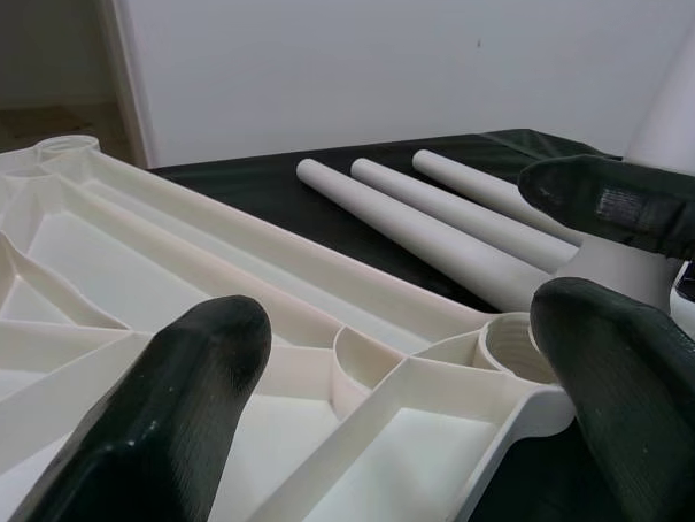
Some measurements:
Between point (63, 154) and point (574, 162), the lens is nearest to point (574, 162).
Point (473, 319) sits 23.0 centimeters from the camera.
The camera sees point (236, 400) at a depth of 8.6 centimeters.
Between point (427, 345) and point (376, 213), the nearer to the camera turns out to be point (427, 345).
Point (484, 179) appears at a camera distance of 42.3 centimeters.
Between point (427, 345) and point (376, 213), the distance is 14.5 centimeters.
